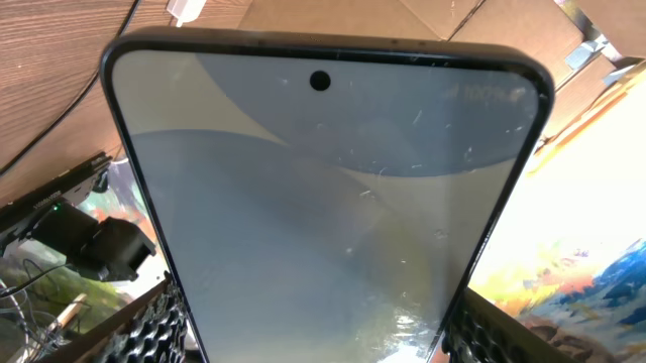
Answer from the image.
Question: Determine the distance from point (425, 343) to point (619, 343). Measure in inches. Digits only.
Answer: 65.9

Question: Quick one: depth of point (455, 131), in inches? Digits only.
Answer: 2.3

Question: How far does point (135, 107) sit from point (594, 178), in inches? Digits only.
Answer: 47.6

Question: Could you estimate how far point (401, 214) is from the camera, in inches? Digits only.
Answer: 2.8

